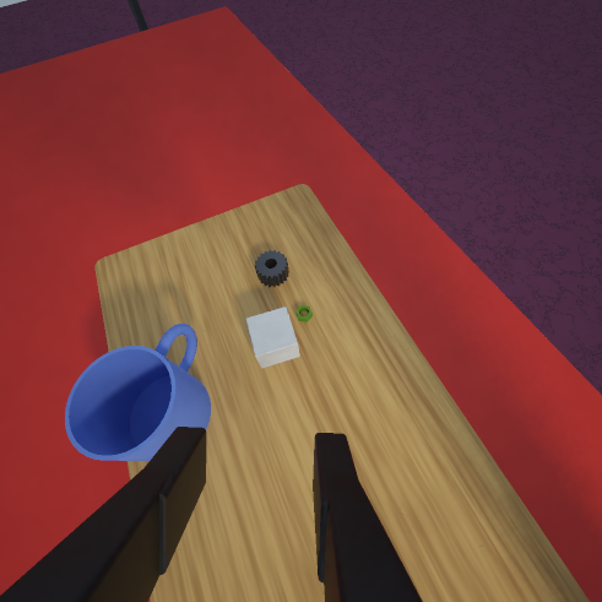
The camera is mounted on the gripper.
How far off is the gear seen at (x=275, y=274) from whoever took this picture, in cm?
About 34.9 centimetres.

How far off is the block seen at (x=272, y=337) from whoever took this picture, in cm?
About 29.4 centimetres.

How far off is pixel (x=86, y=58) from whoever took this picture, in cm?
About 64.4 centimetres.

